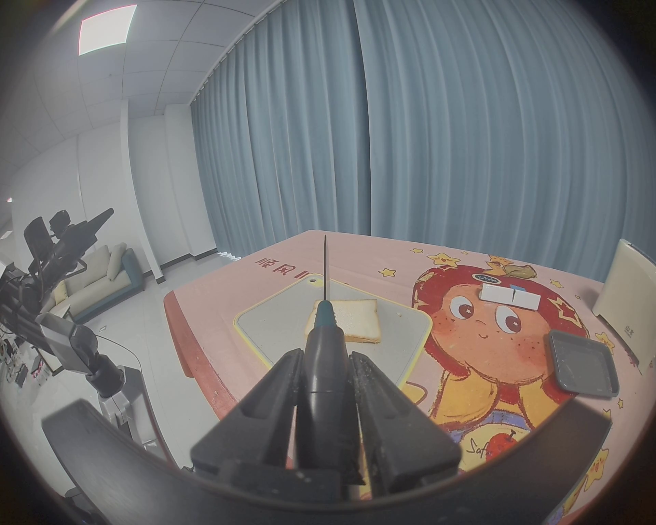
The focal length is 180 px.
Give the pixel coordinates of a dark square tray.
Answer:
[583,354]

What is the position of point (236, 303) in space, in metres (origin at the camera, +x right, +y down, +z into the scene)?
(-0.177, 0.078, 0.316)

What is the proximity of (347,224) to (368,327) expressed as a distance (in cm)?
106.0

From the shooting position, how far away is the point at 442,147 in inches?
28.02

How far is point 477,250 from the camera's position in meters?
0.786

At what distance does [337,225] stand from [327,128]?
0.672m

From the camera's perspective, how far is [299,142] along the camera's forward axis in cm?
121.1

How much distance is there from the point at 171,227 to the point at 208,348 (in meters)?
3.590

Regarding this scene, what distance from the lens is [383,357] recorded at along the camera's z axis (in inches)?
7.42

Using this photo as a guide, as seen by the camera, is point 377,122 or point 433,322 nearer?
point 433,322

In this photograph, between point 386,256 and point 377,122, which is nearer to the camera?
point 386,256

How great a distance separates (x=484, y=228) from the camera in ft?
2.375

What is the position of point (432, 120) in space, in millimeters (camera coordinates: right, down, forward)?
(548, -750, 695)

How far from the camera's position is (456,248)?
2.827 ft

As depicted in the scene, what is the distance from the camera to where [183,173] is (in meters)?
2.302

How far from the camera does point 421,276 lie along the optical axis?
347mm

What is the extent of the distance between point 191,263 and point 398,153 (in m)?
3.539

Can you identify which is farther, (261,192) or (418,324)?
(261,192)
